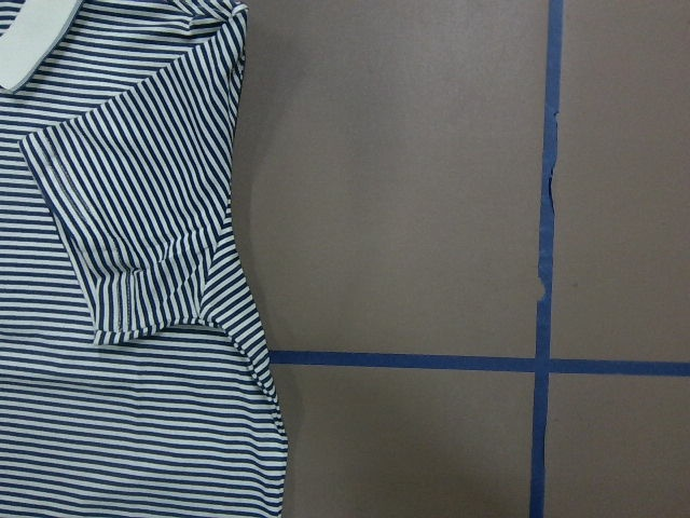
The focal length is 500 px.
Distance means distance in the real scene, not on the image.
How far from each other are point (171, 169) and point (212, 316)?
10.8 centimetres

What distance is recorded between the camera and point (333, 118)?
352mm

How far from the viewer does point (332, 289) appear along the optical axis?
352mm

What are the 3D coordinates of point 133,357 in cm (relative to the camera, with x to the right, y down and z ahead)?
(-14.9, 7.0, 34.9)

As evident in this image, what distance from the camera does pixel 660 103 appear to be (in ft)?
1.142

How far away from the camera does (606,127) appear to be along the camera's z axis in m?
0.349

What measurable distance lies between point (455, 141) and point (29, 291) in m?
0.319

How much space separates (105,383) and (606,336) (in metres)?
0.353

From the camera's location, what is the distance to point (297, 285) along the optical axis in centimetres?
35.3

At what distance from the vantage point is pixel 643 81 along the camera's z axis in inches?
13.70

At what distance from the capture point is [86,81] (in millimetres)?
353

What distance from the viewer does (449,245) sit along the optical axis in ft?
1.150

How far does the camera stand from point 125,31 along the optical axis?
1.161 ft

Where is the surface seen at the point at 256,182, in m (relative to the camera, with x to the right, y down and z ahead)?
(-0.064, -0.053, 0.354)

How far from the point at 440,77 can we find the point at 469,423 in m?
0.244

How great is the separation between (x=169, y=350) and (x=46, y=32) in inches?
9.41

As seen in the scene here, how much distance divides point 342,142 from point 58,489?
316 mm

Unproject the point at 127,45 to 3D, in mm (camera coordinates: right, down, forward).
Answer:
(-156, -151, 355)
